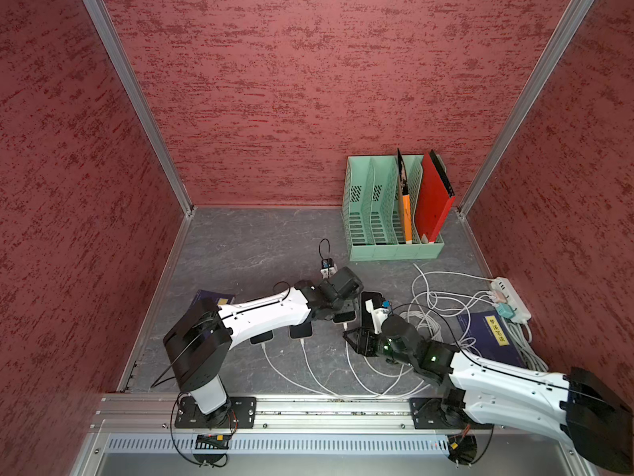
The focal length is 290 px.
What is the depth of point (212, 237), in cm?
113.0
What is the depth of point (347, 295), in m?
0.664
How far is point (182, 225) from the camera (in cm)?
123.7
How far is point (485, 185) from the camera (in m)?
1.134
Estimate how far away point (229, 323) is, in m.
0.465
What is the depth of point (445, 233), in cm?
115.9
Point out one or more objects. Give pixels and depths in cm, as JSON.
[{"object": "white charging cable", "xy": [274, 368], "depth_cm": 82.7}, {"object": "aluminium base rail", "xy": [124, 438], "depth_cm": 71.8}, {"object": "red folder", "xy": [437, 204], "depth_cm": 86.6}, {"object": "white power strip", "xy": [521, 313], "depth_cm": 90.1}, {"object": "green plastic file organizer", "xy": [373, 227], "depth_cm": 115.6}, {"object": "orange black book", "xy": [405, 203], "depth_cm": 86.4}]
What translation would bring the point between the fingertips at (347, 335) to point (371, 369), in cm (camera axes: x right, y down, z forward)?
6.7, 9.9, 1.4
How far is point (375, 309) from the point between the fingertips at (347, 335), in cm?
12.1
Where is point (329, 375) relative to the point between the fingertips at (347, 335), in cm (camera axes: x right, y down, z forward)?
-5.1, 11.6, 1.1
